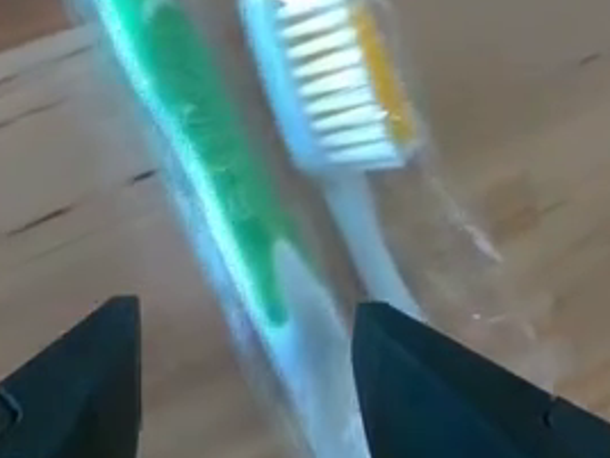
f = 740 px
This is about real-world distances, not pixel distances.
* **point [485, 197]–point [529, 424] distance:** 67 millimeters
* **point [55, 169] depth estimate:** 102 millimeters
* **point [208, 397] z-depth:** 121 millimeters
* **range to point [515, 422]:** 72 millimeters
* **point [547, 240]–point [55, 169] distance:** 88 millimeters
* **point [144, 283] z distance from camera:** 112 millimeters
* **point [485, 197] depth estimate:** 134 millimeters
